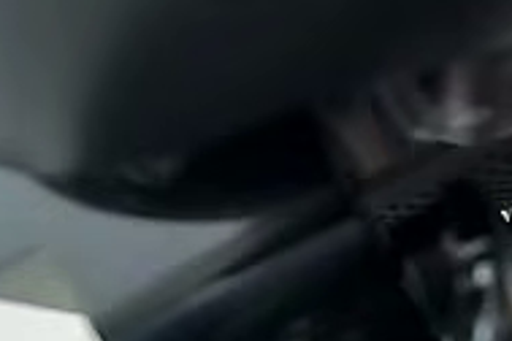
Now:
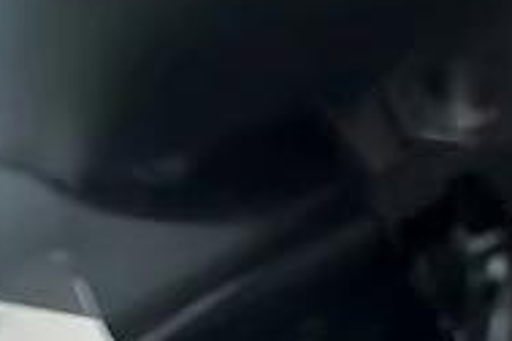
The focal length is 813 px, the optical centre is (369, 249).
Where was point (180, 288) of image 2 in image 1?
moved
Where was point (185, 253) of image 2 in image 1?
moved
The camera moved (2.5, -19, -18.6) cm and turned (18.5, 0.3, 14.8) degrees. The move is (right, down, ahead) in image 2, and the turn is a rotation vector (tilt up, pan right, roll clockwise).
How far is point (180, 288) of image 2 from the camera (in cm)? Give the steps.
Match in image 1: it moved, so can't triangulate
Depth ≈ 6.9 cm
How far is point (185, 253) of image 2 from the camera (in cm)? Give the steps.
Match in image 1: it moved, so can't triangulate
Depth ≈ 6.9 cm
